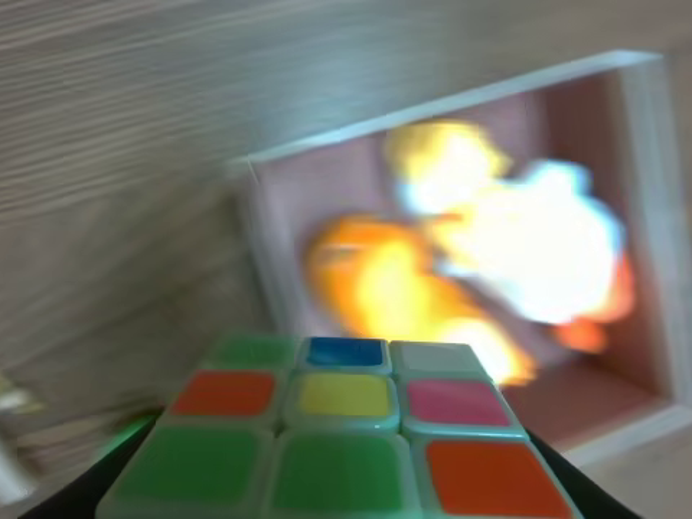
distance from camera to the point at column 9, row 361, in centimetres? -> 27.5 centimetres or so.
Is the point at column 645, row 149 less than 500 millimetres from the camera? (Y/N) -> Y
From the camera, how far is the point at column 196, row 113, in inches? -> Close to 10.7 inches.
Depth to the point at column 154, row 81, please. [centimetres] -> 26.6 centimetres or so.
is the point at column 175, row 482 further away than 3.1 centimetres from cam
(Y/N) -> Y
